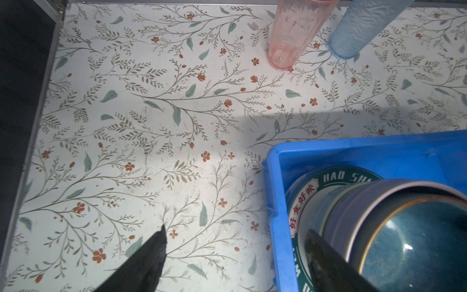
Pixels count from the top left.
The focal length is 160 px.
If the blue plastic bin near x=424, y=156 were pushed directly toward the centre of the photo, which way would it move in the image, left or right?
Left.
Which side edge of the image, left or right, would the blue tumbler near x=368, y=15 reach if pushed sideways along the longest route out?
Left.
Is the strip of image to the left of the blue tumbler near x=368, y=15 narrower than the strip to its right?
No.
If x were measured rightward from the left edge, which of the blue plastic bin near x=424, y=156 and the image centre would have the higher x, the centre or the object?
The object.
